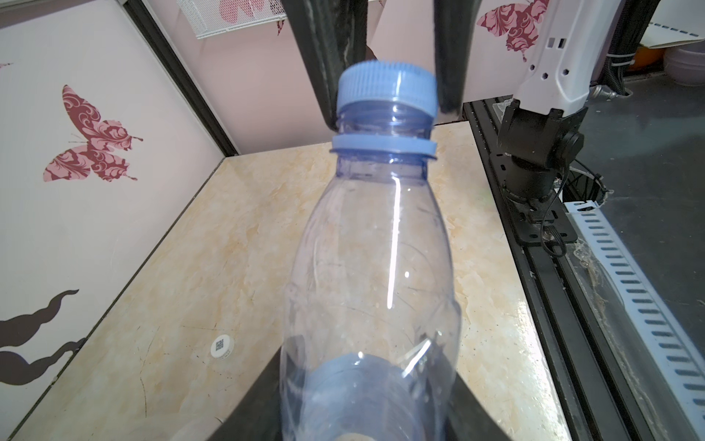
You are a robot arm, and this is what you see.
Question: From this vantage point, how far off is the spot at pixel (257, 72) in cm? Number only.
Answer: 65.3

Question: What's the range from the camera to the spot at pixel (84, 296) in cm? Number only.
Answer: 46.7

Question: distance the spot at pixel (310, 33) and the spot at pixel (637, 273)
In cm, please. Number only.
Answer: 43.7

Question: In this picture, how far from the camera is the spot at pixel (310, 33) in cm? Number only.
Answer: 6.9

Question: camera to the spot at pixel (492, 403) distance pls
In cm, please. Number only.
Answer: 25.2

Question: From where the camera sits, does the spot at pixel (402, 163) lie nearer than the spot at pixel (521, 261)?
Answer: Yes.

